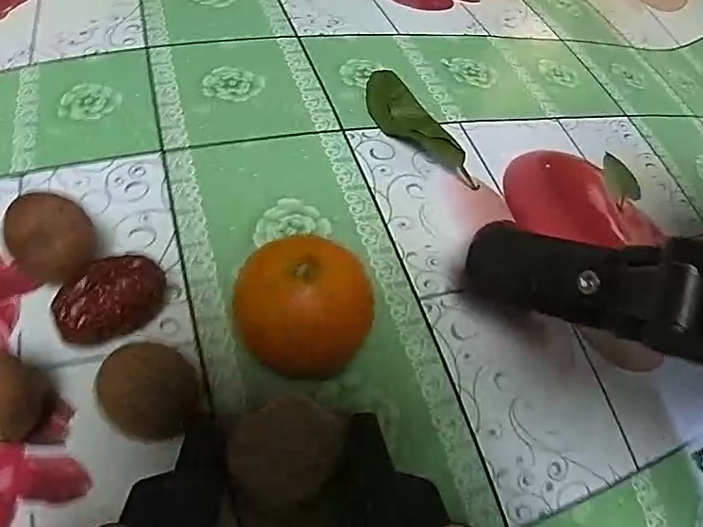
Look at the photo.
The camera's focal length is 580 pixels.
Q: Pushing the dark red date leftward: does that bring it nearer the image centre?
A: no
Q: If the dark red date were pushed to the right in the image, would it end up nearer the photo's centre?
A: yes
